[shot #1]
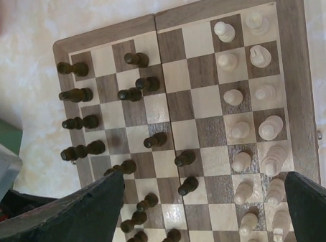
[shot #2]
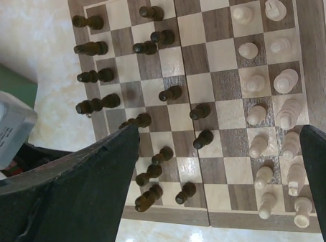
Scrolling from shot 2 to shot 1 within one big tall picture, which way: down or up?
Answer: Up.
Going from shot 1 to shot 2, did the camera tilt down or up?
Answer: Down.
